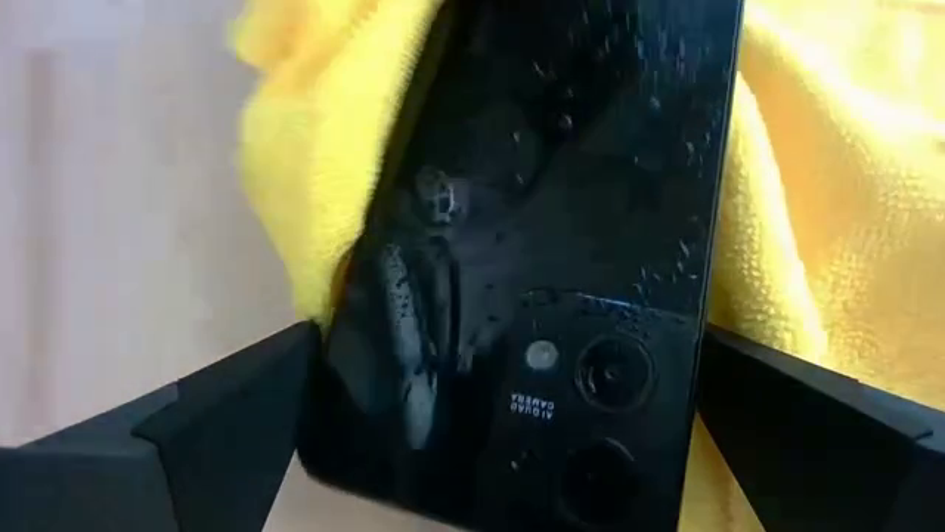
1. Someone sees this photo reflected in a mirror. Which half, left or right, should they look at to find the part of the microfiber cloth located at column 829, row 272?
left
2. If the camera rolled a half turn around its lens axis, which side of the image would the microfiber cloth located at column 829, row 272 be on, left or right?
left
